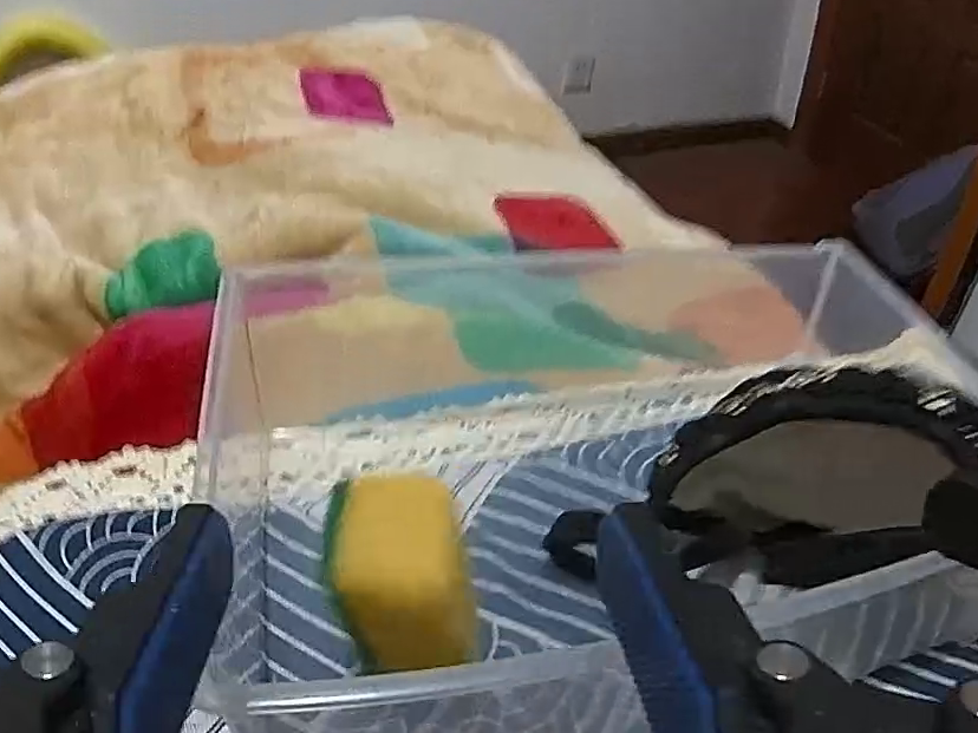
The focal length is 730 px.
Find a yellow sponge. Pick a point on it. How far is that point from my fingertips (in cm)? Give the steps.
Where the fingertips would meet: pixel (417, 524), depth ≈ 13.1 cm
Yellow sponge: pixel (393, 543), depth ≈ 14.7 cm
Ahead = object depth - fingertip depth = 14.7 - 13.1 = 1.6 cm
Right of the fingertips ≈ -0.5 cm
Down from the fingertips ≈ 0.9 cm
Straight-line distance = √(ahead² + right² + down²) = √(1.6² + (-0.5)² + 0.9²) = 1.9 cm
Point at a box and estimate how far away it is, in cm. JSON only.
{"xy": [637, 362], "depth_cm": 30.7}
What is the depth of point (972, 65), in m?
1.408
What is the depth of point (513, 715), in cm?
14.1
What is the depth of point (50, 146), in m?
0.573
